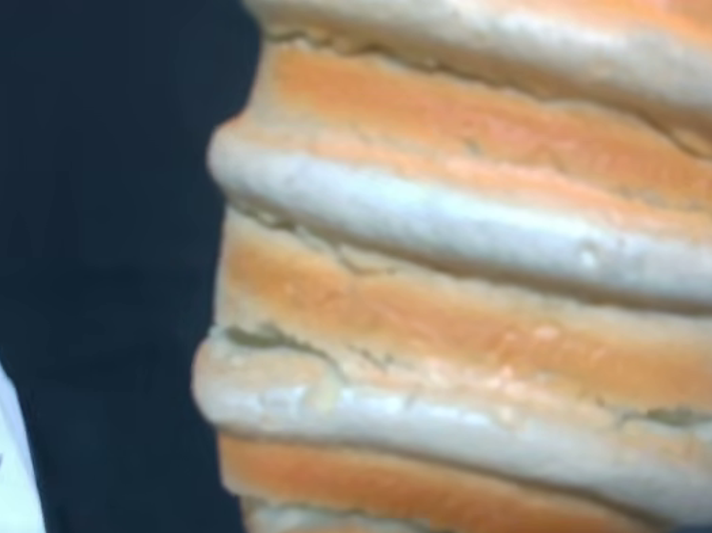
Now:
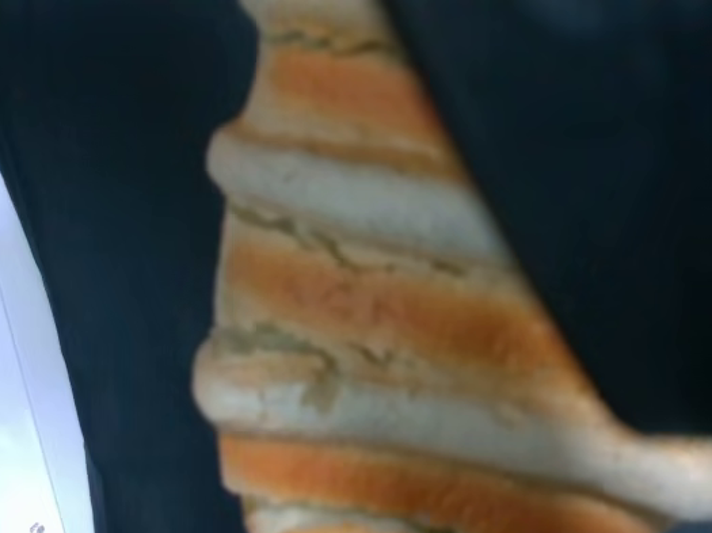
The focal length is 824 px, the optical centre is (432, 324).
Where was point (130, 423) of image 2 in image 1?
[38, 330]
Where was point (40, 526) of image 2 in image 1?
out of view
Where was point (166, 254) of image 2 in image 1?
[51, 133]
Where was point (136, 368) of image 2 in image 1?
[35, 267]
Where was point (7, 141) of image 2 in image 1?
out of view
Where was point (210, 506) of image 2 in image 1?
[139, 415]
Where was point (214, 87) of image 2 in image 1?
out of view
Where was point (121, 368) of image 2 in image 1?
[18, 268]
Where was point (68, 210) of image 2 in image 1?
out of view
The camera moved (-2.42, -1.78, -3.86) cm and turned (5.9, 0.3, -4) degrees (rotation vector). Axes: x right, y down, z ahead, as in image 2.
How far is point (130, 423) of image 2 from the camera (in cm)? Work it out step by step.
In image 1: (38, 330)
Lens distortion: small
Without the rotation = (38, 330) rotated by (-5.9, -0.3, 4) degrees = (29, 387)
Parallax in x = 29 − 130 = -101 px
Pixels from centre = 29 − 432 = -403 px
Depth = (focal length × move right − pixels from centre × move ahead) / parallax = (824 × (-2.42) − (-403) × (-3.86)) / (-101) = (-1994.08 − 1555.58) / (-101) = -3549.66 / (-101) = 35.1 cm
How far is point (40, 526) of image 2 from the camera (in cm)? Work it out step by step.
In image 1: out of view, so can't triangulate
Depth by eye ≈ 52.1 cm
